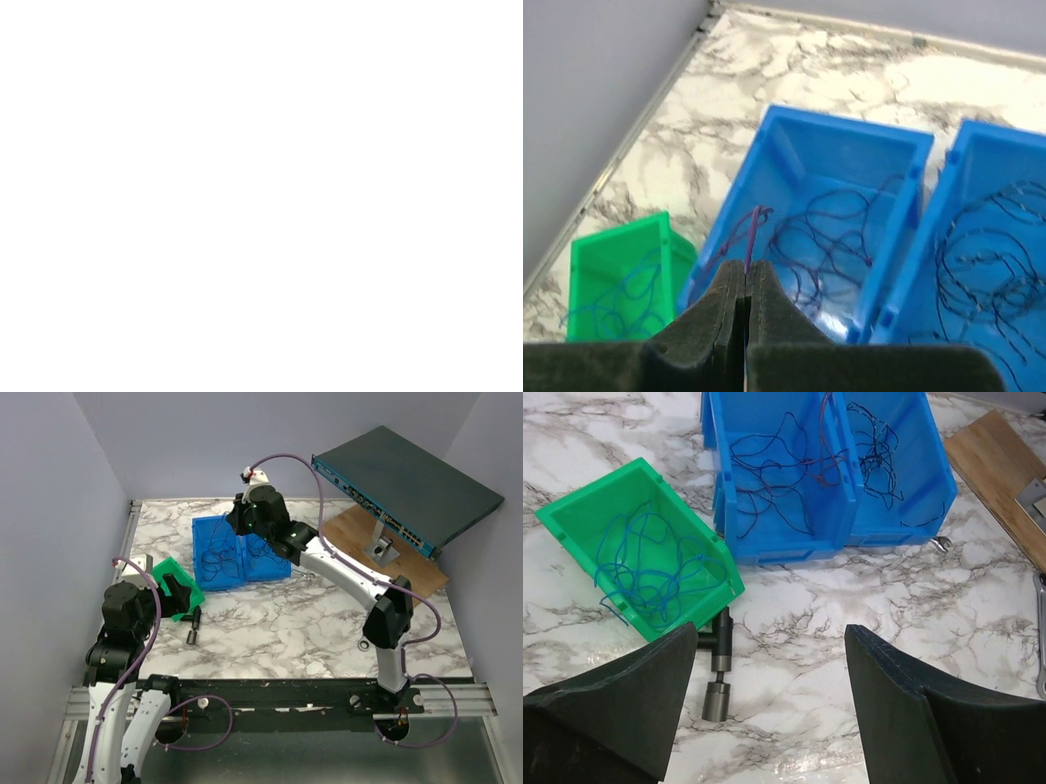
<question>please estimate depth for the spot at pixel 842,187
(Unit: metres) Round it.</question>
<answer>Measured from the camera, the spot at pixel 842,187 is 0.46 metres away.</answer>
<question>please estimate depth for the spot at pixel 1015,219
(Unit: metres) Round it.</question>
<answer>Measured from the camera, the spot at pixel 1015,219 is 0.39 metres away.</answer>
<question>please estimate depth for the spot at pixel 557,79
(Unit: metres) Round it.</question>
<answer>Measured from the camera, the spot at pixel 557,79 is 0.52 metres away.</answer>
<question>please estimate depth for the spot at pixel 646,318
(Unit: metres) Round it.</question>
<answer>Measured from the camera, the spot at pixel 646,318 is 0.46 metres away.</answer>
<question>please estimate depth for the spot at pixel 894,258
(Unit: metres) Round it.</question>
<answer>Measured from the camera, the spot at pixel 894,258 is 0.31 metres away.</answer>
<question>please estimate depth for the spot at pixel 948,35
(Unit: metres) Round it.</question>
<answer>Measured from the camera, the spot at pixel 948,35 is 0.51 metres away.</answer>
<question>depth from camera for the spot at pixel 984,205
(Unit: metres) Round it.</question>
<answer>From where the picture was taken, the spot at pixel 984,205 is about 0.40 metres away.</answer>
